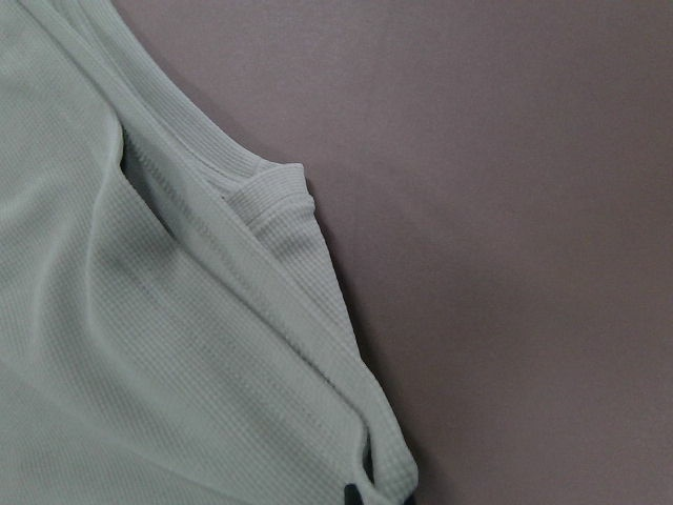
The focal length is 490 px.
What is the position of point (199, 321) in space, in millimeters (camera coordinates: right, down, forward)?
(-56, 29, 197)

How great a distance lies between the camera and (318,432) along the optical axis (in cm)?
17.9

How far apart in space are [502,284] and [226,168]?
13.1 centimetres

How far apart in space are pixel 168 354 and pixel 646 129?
0.21 m

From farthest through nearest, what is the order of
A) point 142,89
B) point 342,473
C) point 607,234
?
point 142,89 → point 607,234 → point 342,473

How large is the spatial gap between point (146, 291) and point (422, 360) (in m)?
0.12

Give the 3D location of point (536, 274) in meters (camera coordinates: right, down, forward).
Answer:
(0.082, 0.010, 0.201)

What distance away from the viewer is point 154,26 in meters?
0.24

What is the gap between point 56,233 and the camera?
0.23m

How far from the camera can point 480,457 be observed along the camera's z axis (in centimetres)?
20.2

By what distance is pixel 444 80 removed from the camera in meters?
0.21

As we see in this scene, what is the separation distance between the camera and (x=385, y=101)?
8.47 inches

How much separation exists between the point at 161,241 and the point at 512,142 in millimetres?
155

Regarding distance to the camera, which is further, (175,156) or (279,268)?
(175,156)

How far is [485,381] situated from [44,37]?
266mm

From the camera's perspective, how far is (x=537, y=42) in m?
0.20

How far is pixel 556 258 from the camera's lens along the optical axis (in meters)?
0.20

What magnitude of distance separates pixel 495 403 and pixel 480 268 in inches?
2.21

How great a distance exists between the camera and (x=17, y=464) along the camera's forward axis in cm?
22.7

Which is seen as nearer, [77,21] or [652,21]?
[652,21]

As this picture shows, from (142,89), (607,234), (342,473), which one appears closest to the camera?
(342,473)

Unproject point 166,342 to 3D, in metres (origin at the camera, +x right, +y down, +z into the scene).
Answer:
(-0.069, 0.037, 0.196)

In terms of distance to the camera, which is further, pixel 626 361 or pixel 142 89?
pixel 142 89
